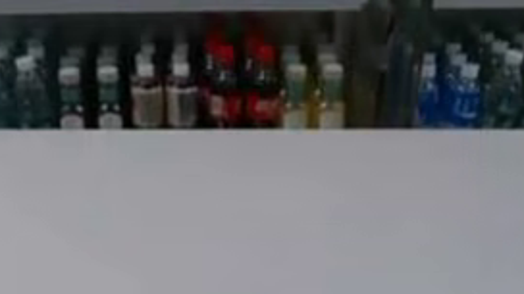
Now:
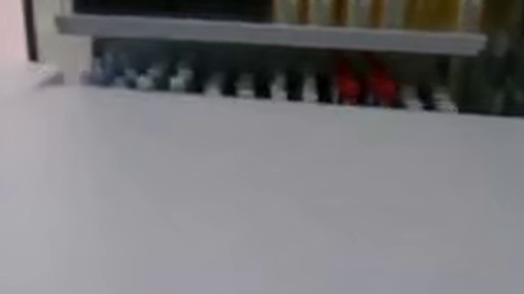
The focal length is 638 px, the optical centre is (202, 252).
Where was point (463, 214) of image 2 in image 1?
out of view
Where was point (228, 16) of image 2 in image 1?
out of view
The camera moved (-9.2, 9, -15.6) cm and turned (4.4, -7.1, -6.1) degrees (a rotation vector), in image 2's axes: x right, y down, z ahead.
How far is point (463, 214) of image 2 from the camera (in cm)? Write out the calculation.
In image 1: out of view, so can't triangulate
Estimated depth ≈ 39.5 cm
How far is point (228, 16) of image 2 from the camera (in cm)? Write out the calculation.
In image 1: out of view, so can't triangulate
Estimated depth ≈ 132.6 cm
